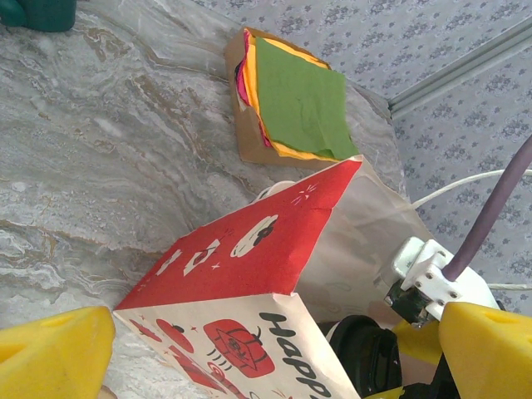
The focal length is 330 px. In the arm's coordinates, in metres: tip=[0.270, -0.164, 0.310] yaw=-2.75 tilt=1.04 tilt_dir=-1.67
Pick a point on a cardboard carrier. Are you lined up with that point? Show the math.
Cardboard carrier: at (229, 307)
Where the gripper would land if lowered vertically: (80, 338)
Offset right in the picture ≈ 0.030 m
Offset up in the picture ≈ 0.013 m
Picture right, in the arm's axes = (cos(yaw), sin(yaw)) = (cos(-2.75), sin(-2.75)) = (-0.924, -0.382)
Picture up, in the arm's axes = (-sin(yaw), cos(yaw)) = (0.382, -0.924)
Move = offset right × picture right + offset up × picture up = 0.030 × (-0.924, -0.382) + 0.013 × (0.382, -0.924) = (-0.023, -0.023) m
New position = tip + move = (0.270, -0.164) + (-0.023, -0.023) = (0.247, -0.187) m
Distance to move = √((-0.023)² + (-0.023)²) = 0.033 m
Lined up (within 0.02 m)? 0.033 ≥ 0.02, so no
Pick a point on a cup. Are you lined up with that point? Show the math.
Cup: at (45, 16)
Where the gripper would land if lowered vertically: (80, 338)
Offset right in the picture ≈ -0.109 m
Offset up in the picture ≈ 0.319 m
Picture right, in the arm's axes = (cos(yaw), sin(yaw)) = (cos(-2.75), sin(-2.75)) = (-0.924, -0.382)
Picture up, in the arm's axes = (-sin(yaw), cos(yaw)) = (0.382, -0.924)
Move = offset right × picture right + offset up × picture up = -0.109 × (-0.924, -0.382) + 0.319 × (0.382, -0.924) = (0.223, -0.253) m
New position = tip + move = (0.270, -0.164) + (0.223, -0.253) = (0.493, -0.417) m
Distance to move = √(0.223² + (-0.253)²) = 0.337 m
Lined up (within 0.02 m)? 0.337 ≥ 0.02, so no
